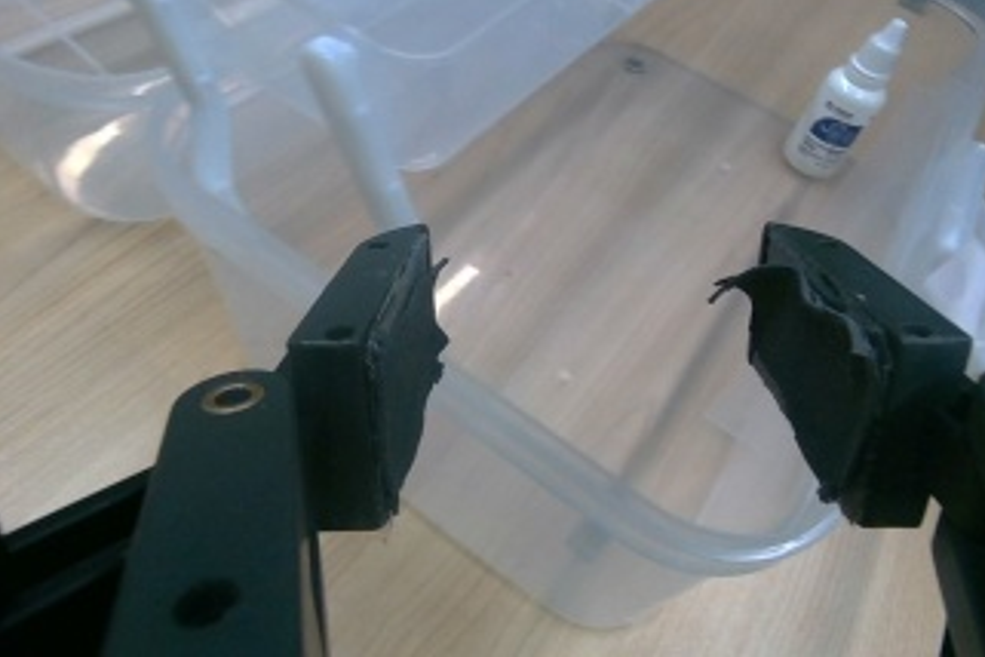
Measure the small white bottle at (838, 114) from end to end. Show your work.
Actual span ≈ 8.2 cm
Opposite edges: (804, 169), (900, 20)
Apparent span = √((900 − 804)² + (169 − 20)²) = 177 px
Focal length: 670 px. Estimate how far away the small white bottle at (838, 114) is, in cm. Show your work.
Distance from the camera = focal length × actual span / apparent span = 670 × 8.2 / 177 = 31.0 cm
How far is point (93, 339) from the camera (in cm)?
23.4
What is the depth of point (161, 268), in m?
0.255
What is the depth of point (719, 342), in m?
0.282
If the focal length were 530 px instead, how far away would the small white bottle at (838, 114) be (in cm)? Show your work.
Distance from the camera = focal length × actual span / apparent span = 530 × 8.2 / 177 = 24.6 cm
